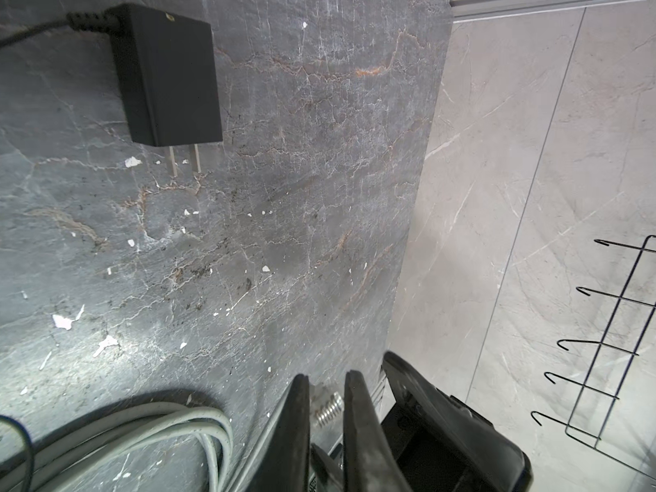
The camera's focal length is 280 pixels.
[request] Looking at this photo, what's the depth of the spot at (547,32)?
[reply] 43.0 centimetres
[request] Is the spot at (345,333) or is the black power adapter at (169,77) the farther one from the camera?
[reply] the spot at (345,333)
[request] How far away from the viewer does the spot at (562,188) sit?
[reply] 46.0 centimetres
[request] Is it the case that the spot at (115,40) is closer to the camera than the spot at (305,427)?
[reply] no
